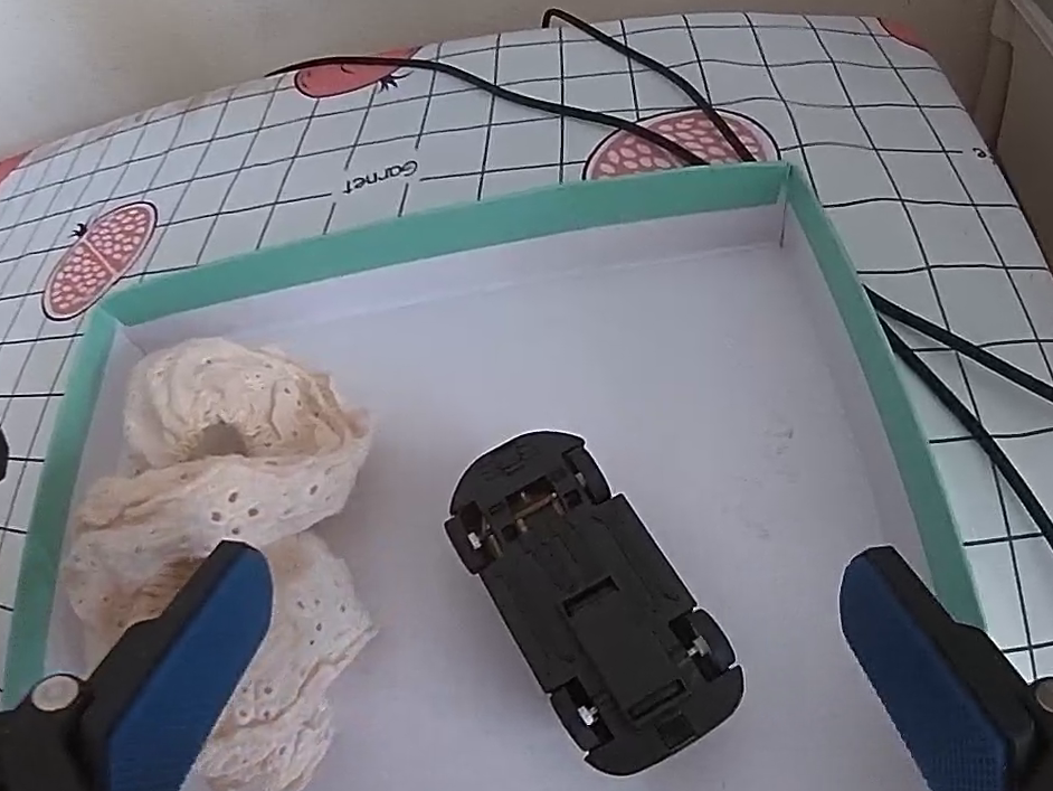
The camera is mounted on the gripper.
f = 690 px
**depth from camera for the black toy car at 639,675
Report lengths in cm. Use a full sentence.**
Along the camera's viewing axis, the black toy car at 639,675 is 11.5 cm out.

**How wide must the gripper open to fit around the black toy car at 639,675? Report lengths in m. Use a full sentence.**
Measured across, the black toy car at 639,675 comes to 0.034 m.

